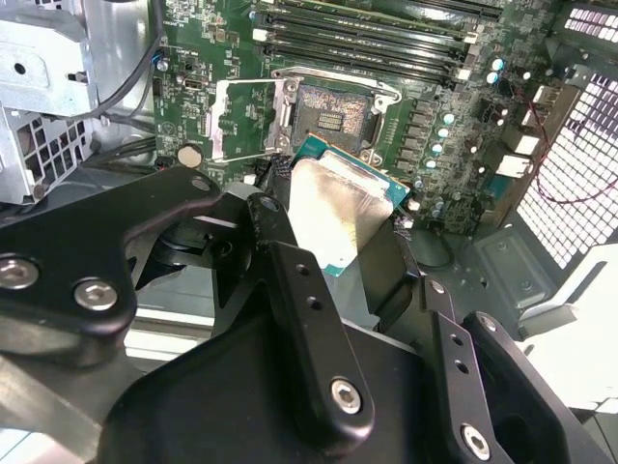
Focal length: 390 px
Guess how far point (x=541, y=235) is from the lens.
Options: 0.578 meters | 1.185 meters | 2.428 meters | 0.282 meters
0.282 meters

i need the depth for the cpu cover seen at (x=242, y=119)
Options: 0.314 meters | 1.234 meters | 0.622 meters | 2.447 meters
0.314 meters

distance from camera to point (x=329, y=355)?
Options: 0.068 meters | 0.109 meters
0.068 meters

